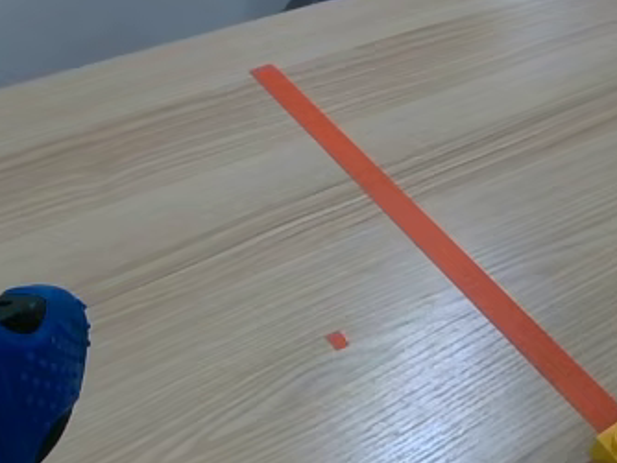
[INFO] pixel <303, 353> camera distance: 34.1 cm.
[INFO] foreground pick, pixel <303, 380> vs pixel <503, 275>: Pixel <303, 380>.
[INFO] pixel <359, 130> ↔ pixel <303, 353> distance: 18.1 cm.
